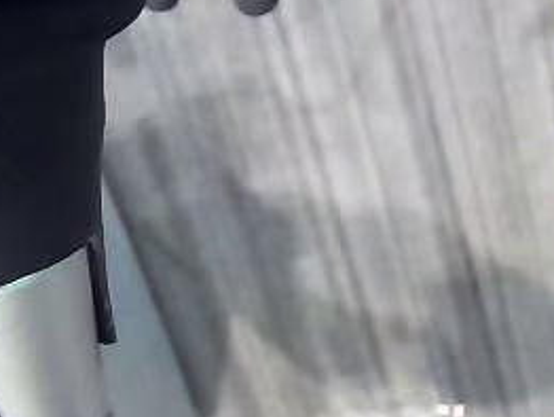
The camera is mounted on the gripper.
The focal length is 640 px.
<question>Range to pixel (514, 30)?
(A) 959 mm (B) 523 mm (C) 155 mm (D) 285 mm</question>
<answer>B</answer>
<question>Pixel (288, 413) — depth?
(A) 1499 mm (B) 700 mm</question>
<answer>B</answer>
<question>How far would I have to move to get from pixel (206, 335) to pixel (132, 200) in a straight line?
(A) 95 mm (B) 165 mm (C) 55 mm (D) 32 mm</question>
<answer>B</answer>
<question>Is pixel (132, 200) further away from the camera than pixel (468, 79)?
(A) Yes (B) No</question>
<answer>A</answer>
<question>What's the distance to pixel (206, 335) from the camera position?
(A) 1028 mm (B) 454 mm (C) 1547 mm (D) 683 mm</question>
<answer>D</answer>
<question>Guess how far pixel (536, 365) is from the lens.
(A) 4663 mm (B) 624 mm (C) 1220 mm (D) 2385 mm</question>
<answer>B</answer>
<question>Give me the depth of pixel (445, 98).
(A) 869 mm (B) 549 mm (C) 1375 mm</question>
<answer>B</answer>
